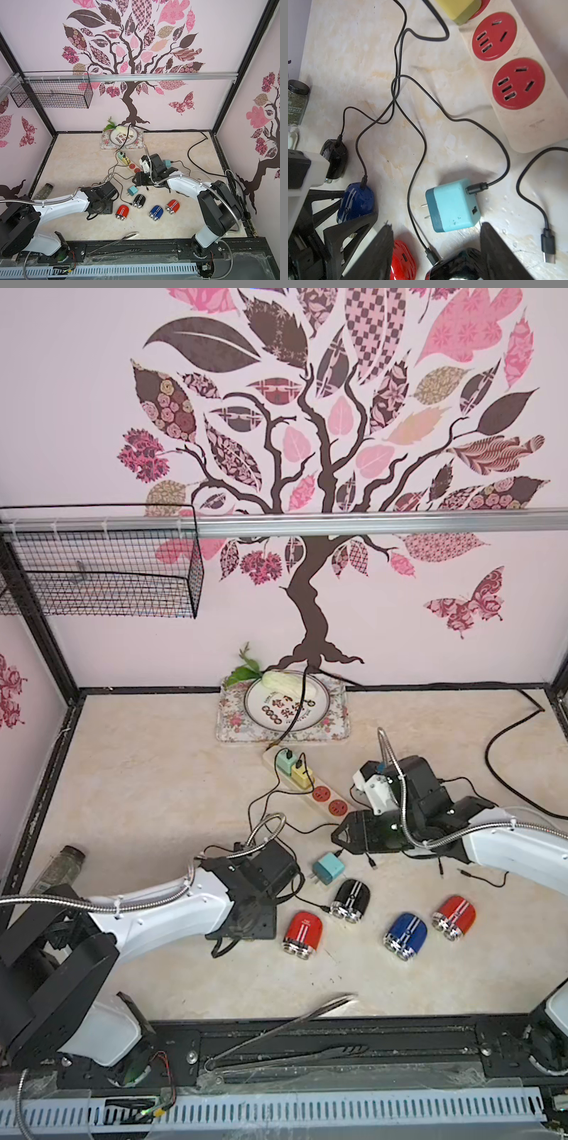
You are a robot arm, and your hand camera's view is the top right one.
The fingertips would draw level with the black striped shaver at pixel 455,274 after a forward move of 2 cm.
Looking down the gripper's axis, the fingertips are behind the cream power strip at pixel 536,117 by 5 cm.
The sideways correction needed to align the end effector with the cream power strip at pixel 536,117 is 7 cm right.
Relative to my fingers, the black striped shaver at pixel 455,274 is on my right.
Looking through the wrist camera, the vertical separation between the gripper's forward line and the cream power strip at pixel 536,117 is 5 cm up.
